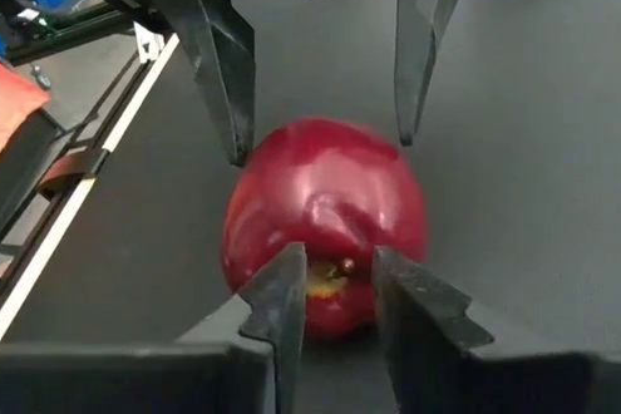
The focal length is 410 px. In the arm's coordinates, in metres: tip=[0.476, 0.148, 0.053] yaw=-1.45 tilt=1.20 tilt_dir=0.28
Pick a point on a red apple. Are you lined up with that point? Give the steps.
Red apple: at (329, 195)
Going straight down, the gripper lands at: (366, 299)
Offset right in the picture ~ -0.002 m
Offset up in the picture ~ 0.020 m
Picture right, in the arm's axes = (cos(yaw), sin(yaw)) = (cos(-1.45), sin(-1.45)) = (0.121, -0.993)
Picture up, in the arm's axes = (-sin(yaw), cos(yaw)) = (0.993, 0.121)
Move = offset right * picture right + offset up * picture up = -0.002 * (0.121, -0.993) + 0.020 * (0.993, 0.121) = (0.020, 0.004) m
Target = tip + move = (0.476, 0.148) + (0.020, 0.004) = (0.496, 0.152) m
Length of the move = sqrt(0.020**2 + 0.004**2) = 0.02040 m
Lined up (within 0.02 m)? 0.02040 >= 0.02, so no
